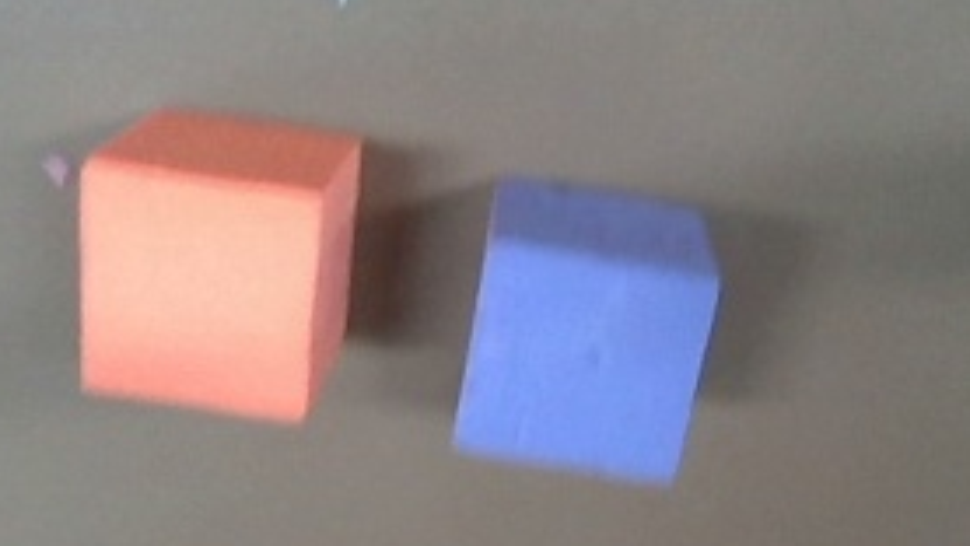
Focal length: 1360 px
1. Which way would a fan aimed from the orange block at column 215, row 218 at the purple block at column 597, row 299 push the air, right or left as seen by the camera?
[A] left
[B] right
B
2. Someone behind the camera is looking at the orange block at column 215, row 218. Which way should they turn their head to see the purple block at column 597, row 299, left or right?
[A] right
[B] left
A
